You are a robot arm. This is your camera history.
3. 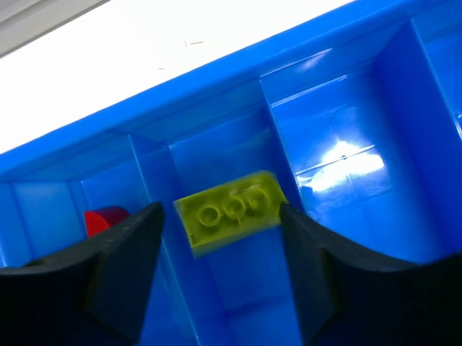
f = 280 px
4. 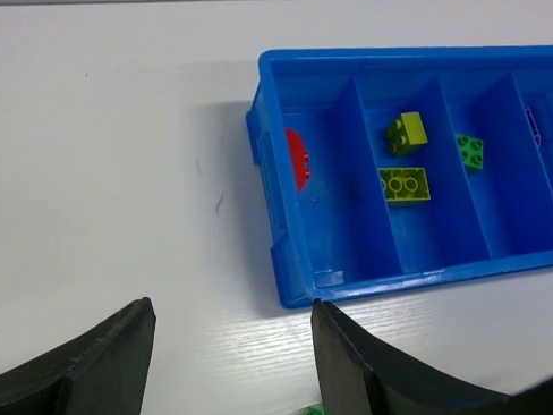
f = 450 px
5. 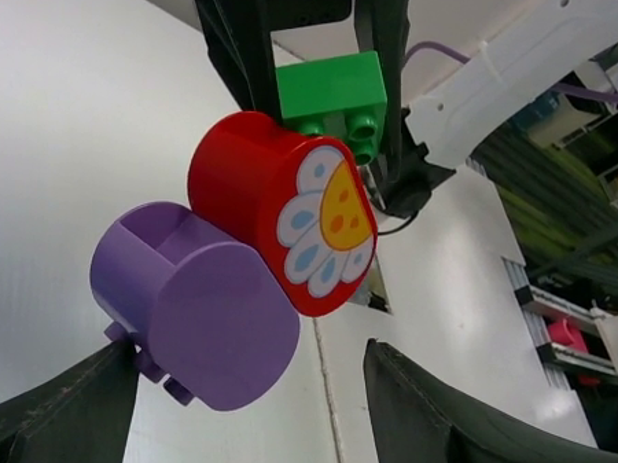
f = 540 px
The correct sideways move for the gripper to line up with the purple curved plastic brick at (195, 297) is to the left.
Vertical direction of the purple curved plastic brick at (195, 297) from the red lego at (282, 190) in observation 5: down
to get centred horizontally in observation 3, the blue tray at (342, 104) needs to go left.
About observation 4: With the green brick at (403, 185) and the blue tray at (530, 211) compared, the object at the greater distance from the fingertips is the blue tray.
